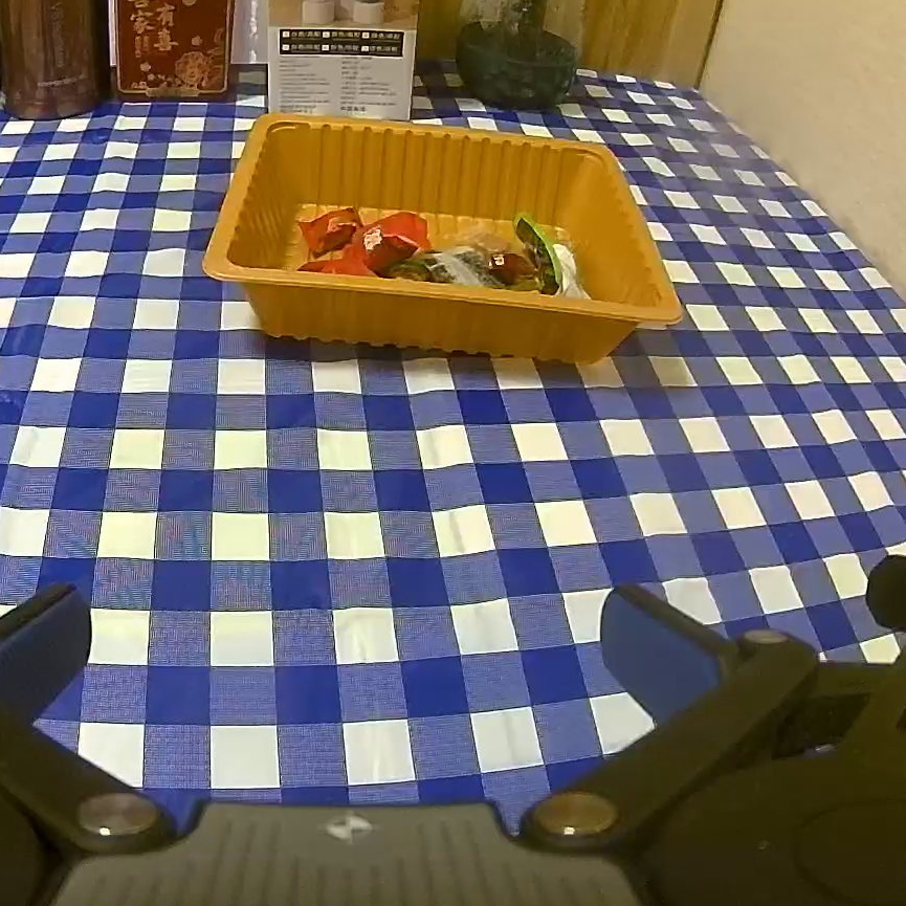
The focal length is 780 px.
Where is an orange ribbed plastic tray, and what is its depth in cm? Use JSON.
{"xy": [301, 164], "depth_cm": 57.1}
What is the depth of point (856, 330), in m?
0.535
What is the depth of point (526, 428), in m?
0.437
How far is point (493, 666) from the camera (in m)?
0.332
